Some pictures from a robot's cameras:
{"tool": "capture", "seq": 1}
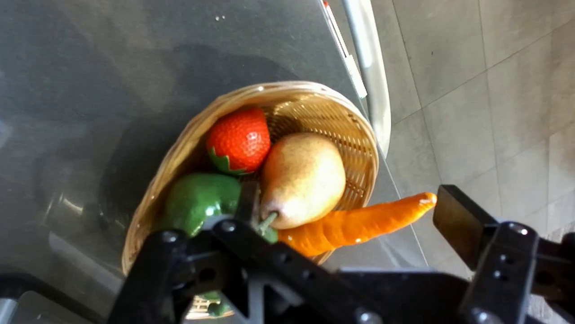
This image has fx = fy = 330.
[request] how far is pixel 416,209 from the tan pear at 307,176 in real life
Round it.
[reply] Approximately 3 in.
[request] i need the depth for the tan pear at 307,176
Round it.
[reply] Approximately 8 in.
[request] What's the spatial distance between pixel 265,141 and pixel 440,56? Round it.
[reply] Approximately 51 in.
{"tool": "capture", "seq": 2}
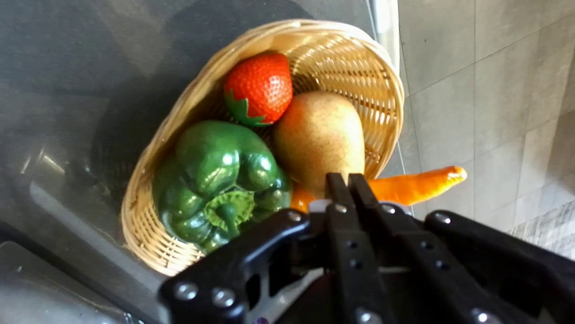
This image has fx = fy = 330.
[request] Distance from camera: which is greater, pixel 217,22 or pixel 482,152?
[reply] Pixel 482,152.
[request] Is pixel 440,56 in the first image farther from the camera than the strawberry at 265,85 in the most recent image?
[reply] Yes.
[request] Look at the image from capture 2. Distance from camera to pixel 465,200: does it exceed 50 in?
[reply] Yes.
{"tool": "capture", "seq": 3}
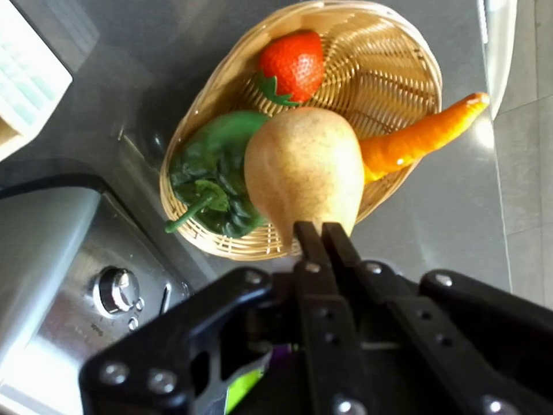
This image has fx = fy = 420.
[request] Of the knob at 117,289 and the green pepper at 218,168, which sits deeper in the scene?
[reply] The knob.
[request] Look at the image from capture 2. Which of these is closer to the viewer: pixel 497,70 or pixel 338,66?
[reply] Pixel 338,66.
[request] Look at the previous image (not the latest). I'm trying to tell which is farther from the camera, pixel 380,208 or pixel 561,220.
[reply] Pixel 561,220.
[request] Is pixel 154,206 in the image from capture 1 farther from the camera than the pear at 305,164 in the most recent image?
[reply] Yes.
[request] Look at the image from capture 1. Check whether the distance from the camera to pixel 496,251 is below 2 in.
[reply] No.
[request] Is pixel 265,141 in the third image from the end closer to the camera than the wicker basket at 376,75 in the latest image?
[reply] Yes.
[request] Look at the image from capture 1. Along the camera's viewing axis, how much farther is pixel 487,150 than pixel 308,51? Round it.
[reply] Approximately 57 in.
